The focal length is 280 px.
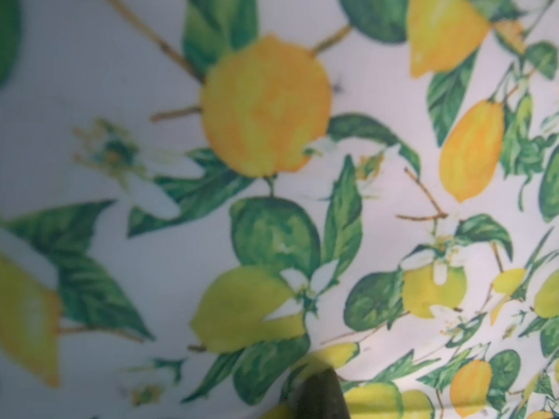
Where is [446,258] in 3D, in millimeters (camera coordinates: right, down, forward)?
(52, 15, 80)

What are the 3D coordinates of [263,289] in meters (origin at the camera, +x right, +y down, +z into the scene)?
(-0.003, 0.018, 0.069)

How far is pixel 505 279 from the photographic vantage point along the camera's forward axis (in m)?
0.092

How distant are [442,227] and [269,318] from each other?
2.12 inches

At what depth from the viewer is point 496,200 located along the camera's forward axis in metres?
0.077

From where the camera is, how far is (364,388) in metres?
0.091

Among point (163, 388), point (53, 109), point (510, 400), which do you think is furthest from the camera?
point (510, 400)

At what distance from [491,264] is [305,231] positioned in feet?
0.234

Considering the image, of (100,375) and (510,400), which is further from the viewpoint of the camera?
(510,400)

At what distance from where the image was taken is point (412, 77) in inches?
2.27

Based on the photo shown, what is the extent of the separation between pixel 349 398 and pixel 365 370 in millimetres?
14

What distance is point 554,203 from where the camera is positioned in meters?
0.086

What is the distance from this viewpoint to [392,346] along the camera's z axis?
87 millimetres

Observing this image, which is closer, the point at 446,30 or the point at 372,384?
the point at 446,30

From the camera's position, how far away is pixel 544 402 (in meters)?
0.136

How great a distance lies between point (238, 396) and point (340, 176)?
62mm

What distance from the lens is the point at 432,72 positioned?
0.191 feet

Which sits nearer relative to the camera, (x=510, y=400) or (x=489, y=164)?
(x=489, y=164)

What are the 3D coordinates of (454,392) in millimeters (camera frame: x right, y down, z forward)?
(73, 71, 107)

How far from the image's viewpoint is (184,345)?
0.229 feet

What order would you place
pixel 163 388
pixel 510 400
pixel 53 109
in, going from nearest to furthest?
1. pixel 53 109
2. pixel 163 388
3. pixel 510 400

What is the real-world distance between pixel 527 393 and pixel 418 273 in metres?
0.121
